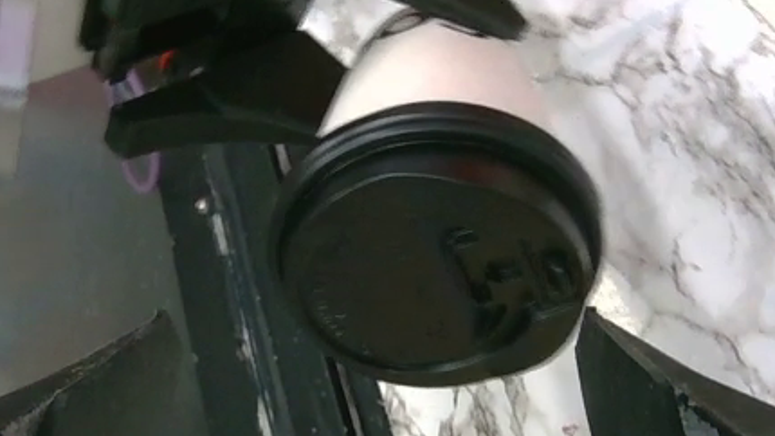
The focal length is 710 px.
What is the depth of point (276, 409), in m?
0.488
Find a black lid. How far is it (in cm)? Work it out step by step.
Location: (438, 224)
Edge pixels: (274, 244), (601, 244)
Span in pixels = 601 − 274 = 327 px
True span ≈ 8.2 cm
Depth = focal length × true span / span in pixels = 710 × 8.2 / 327 = 17.8 cm
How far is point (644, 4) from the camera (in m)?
0.368
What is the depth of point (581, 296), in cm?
17.7
